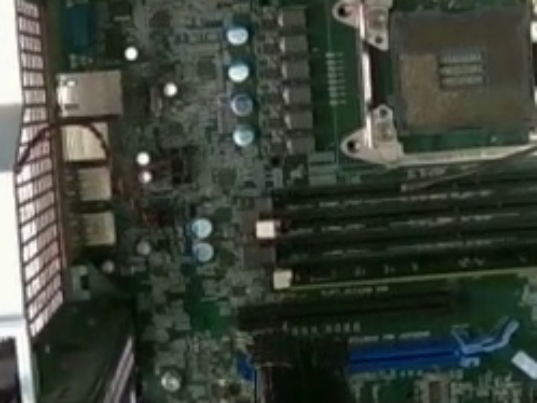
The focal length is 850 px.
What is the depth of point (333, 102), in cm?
35.2
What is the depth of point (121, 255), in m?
0.349
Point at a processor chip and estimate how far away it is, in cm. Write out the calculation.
Position in the image: (464, 63)
Opposite edges: (395, 74), (530, 65)
Span in pixels = sqrt((530 - 395)^2 + (74 - 65)^2) = 135 px
Physical span ≈ 5.7 cm
Depth = focal length * physical span / span in pixels = 850 * 5.7 / 135 = 35.9 cm
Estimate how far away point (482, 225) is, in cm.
35.2
